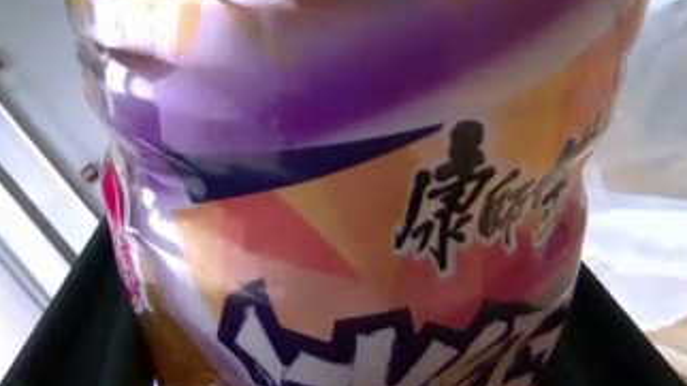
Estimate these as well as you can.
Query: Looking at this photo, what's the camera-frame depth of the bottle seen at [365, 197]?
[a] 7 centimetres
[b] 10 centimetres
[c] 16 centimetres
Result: [a]
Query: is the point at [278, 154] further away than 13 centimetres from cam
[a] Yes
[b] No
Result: [b]
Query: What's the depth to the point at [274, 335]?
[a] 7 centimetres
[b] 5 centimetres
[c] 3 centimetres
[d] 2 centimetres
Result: [a]
